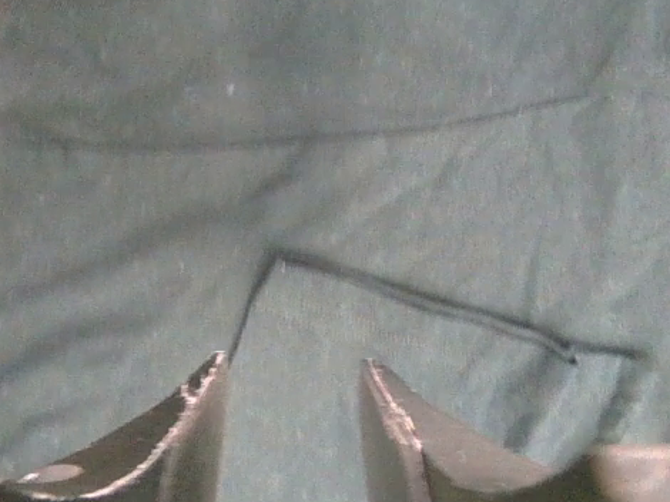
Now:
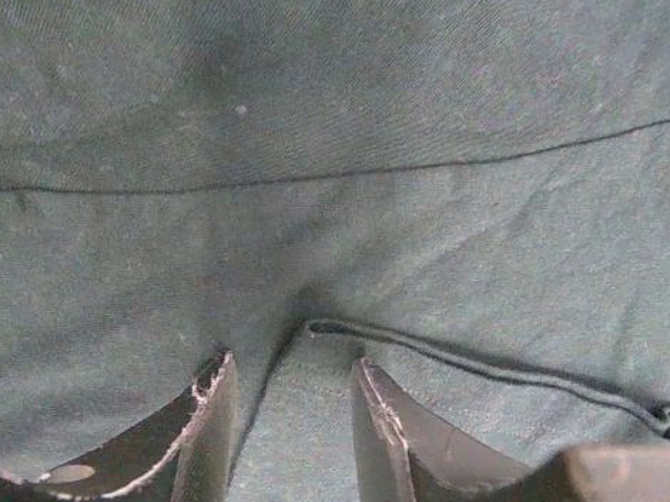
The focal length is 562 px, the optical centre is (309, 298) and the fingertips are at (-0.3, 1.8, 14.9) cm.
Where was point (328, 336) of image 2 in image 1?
[296, 272]
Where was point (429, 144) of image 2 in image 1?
[369, 117]
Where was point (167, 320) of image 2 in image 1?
[170, 253]
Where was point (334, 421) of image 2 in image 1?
[303, 348]
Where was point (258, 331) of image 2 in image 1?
[241, 265]
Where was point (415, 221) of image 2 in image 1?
[360, 178]
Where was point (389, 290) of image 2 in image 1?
[343, 234]
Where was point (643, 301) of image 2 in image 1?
[543, 251]
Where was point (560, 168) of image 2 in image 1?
[467, 139]
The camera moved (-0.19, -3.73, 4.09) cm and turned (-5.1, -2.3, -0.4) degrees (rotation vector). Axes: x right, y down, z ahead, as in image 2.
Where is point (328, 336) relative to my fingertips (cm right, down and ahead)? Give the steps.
Same point in image 1: (296, 272)
Lens distortion: small
With the camera's turn undone = (296, 272) rotated by (5.1, 2.3, 0.4) degrees = (319, 222)
Disparity in y = 222 - 336 = -114 px
Pixels from centre = 222 - 298 = -76 px
Depth = (focal length * move down - pixels from centre * move ahead) / disparity = (562 * (-3.73) - (-76) * 4.09) / (-114) = (-2096.26 - (-310.84)) / (-114) = -1785.42 / (-114) = 15.7 cm
Right of the camera = (x - centre x) * depth / focal length = (328 - 309) * 15.7 / 562 = 0.5 cm
Down from the camera = (y - centre y) * depth / focal length = (336 - 298) * 15.7 / 562 = 1.1 cm
From the fingertips = (right, down, depth) - fingertips = (0.5, 1.1, 15.7) - (-0.3, 1.8, 14.9) = (0.8, -0.7, 0.8) cm
Between the fingers? maybe
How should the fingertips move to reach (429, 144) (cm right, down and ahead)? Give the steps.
Same point in image 1: (369, 117)
Lens distortion: small
With the camera's turn undone = (369, 117) rotated by (5.1, 2.3, 0.4) degrees = (396, 59)
Disparity in y = 59 - 144 = -85 px
Pixels from centre = 59 - 298 = -239 px
Depth = (focal length * move down - pixels from centre * move ahead) / disparity = (562 * (-3.73) - (-239) * 4.09) / (-85) = (-2096.26 - (-977.51)) / (-85) = -1118.75 / (-85) = 13.2 cm
Right of the camera = (x - centre x) * depth / focal length = (429 - 309) * 13.2 / 562 = 2.8 cm
Down from the camera = (y - centre y) * depth / focal length = (144 - 298) * 13.2 / 562 = -3.6 cm
From the fingertips = (right, down, depth) - fingertips = (2.8, -3.6, 13.2) - (-0.3, 1.8, 14.9) = (3.1, -5.4, -1.7) cm
Between the fingers? no
